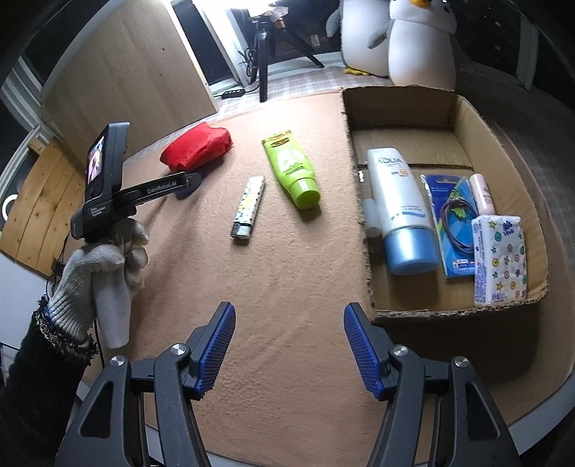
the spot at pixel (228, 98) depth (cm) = 43.1
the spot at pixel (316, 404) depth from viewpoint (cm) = 15.3
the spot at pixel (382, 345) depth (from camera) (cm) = 7.8
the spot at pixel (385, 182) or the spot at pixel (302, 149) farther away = spot at pixel (302, 149)
